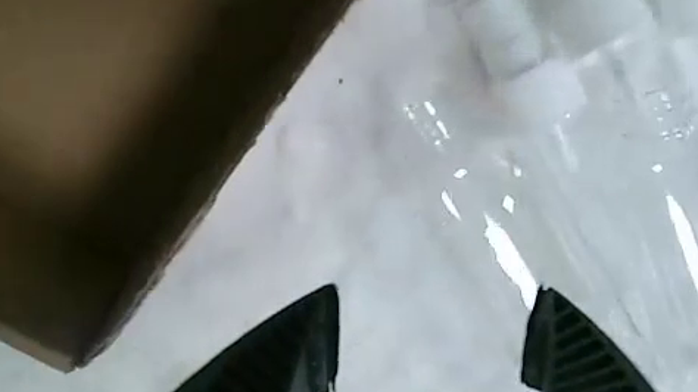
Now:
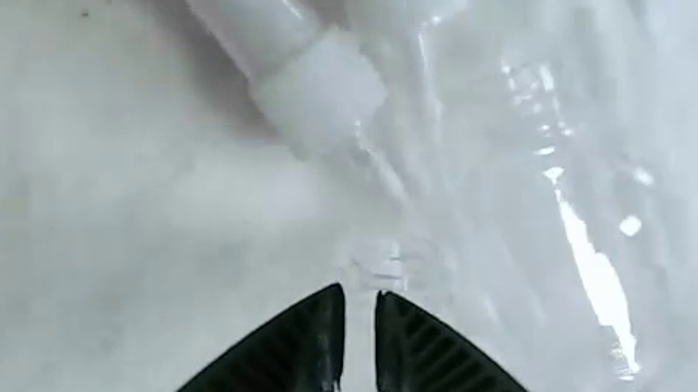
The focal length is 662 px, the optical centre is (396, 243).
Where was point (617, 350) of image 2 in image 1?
out of view
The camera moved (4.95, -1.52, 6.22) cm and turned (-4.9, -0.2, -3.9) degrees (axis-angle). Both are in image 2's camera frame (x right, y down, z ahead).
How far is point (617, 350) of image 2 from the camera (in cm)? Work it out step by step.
Same point in image 1: out of view, so can't triangulate
Estimated depth ≈ 17.4 cm
